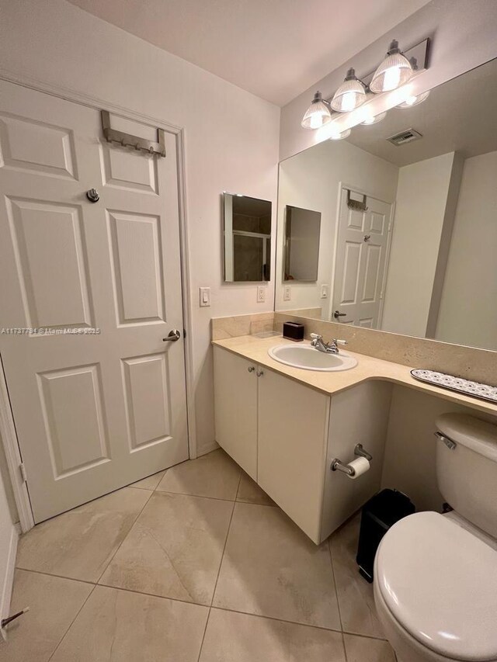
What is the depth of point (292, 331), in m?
1.680
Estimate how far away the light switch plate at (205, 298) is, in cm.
158.4
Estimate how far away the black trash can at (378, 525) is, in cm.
108.5
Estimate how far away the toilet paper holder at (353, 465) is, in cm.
105.4
